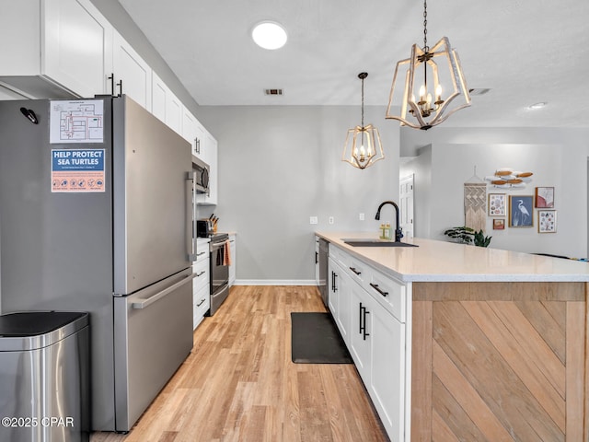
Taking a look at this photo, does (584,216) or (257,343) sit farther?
(584,216)

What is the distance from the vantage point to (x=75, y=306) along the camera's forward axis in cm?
138

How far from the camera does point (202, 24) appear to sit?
2.64 meters

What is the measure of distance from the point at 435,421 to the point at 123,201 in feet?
5.42

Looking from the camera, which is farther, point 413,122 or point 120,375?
point 413,122

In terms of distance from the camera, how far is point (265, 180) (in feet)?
14.8

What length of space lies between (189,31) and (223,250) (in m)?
2.30

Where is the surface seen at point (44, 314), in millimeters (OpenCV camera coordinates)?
(-1203, 450, 1348)

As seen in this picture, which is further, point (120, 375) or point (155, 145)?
point (155, 145)

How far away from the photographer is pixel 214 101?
4352 mm

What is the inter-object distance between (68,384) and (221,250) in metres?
2.14

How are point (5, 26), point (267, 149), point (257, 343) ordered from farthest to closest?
1. point (267, 149)
2. point (257, 343)
3. point (5, 26)

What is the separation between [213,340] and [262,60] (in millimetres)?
3024

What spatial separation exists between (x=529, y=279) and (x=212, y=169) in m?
3.90

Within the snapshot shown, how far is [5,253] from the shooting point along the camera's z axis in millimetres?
1370

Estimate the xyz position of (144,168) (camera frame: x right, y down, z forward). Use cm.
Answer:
(-82, -29, 154)

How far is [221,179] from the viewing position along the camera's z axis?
4.49 metres

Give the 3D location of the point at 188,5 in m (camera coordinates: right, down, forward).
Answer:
(-0.91, -1.85, 2.40)

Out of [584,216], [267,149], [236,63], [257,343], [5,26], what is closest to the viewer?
[5,26]

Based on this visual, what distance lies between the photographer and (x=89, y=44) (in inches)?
65.1

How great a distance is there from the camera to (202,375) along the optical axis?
1921 mm

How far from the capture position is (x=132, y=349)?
140 centimetres

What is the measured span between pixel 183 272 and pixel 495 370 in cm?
185
